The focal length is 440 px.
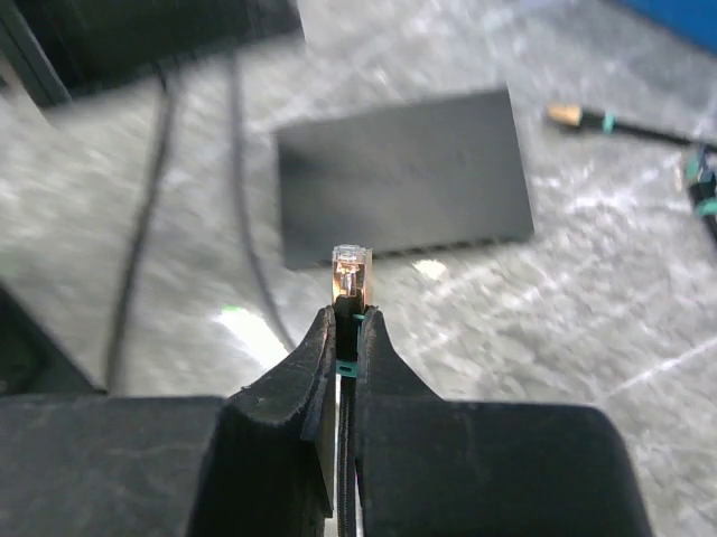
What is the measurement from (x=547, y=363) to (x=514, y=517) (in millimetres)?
268

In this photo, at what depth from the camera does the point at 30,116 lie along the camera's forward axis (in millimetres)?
373

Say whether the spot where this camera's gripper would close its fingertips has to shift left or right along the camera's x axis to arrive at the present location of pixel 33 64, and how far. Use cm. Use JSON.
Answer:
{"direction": "left", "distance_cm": 9.0}

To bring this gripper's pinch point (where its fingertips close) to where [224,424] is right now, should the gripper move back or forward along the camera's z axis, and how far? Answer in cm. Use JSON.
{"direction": "back", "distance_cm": 11.4}

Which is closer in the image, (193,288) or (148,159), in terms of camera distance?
(193,288)

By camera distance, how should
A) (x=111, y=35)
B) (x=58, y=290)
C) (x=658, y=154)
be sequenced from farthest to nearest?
1. (x=58, y=290)
2. (x=658, y=154)
3. (x=111, y=35)

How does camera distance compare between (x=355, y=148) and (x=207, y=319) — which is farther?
(x=207, y=319)

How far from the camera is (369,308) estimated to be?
146mm

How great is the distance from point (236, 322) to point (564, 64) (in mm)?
293

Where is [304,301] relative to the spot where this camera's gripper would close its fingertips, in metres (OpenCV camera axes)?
(-0.038, 0.006, 0.155)

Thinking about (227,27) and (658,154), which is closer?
(227,27)

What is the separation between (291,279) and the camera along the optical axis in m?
0.31

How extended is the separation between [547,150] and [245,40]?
22.1 cm

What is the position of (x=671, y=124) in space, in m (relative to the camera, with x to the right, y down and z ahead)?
(0.201, -0.093, 0.288)

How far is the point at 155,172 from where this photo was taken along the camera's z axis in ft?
1.12

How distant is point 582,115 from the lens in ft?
0.93

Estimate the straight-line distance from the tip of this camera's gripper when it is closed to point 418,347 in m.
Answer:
0.15

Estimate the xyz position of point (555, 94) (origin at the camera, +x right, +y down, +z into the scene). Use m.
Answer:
(0.131, -0.119, 0.304)

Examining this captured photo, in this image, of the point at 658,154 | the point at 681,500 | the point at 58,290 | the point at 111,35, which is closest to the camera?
the point at 111,35

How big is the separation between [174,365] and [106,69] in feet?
0.74

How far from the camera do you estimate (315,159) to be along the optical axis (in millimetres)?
295

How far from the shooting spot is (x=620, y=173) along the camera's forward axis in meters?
0.29

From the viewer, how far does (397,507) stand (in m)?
0.03

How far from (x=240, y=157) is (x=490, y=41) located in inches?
7.99

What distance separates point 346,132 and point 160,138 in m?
0.16

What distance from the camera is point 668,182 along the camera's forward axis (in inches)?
11.09

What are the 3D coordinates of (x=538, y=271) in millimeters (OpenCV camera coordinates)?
(110, 3, 284)
